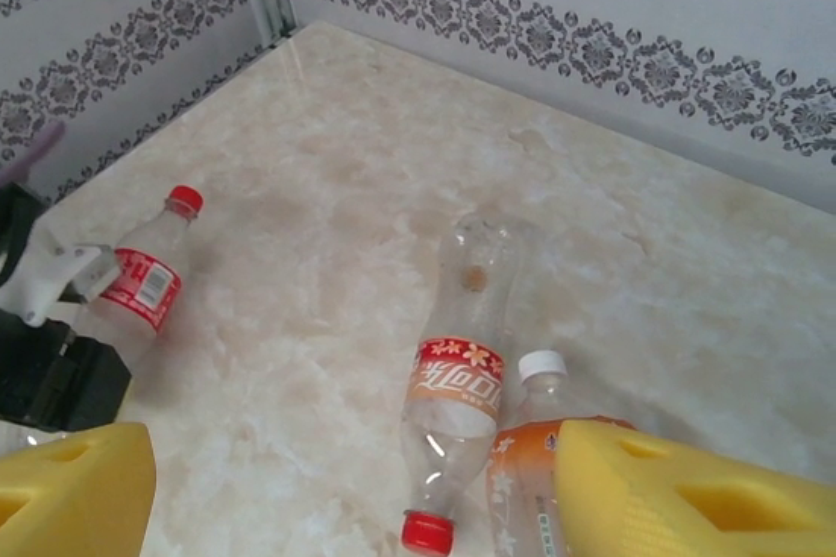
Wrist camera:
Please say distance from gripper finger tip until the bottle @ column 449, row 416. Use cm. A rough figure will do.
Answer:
30 centimetres from the fingertips.
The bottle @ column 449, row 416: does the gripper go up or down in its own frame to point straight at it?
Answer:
The gripper should go down.
